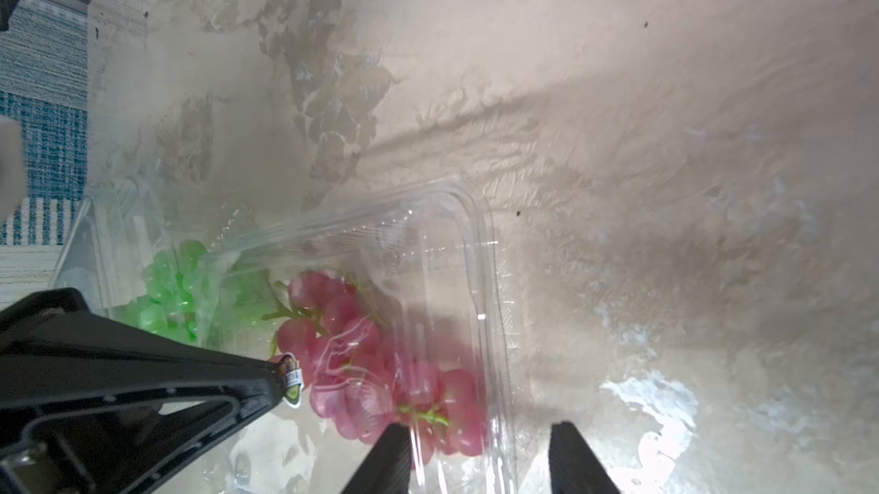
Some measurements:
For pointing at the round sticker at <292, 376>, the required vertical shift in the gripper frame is down.
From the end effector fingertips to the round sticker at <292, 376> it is 4.3 inches.
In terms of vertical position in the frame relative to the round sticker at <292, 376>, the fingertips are further down.
